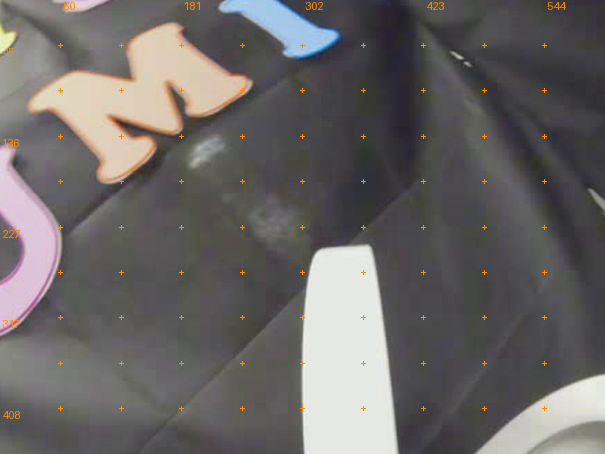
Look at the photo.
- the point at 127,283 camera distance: 659mm
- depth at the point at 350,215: 774mm
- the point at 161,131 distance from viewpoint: 740mm
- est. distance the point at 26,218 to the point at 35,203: 31mm
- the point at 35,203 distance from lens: 668mm
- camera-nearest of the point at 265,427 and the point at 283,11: The point at 265,427
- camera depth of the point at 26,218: 659mm
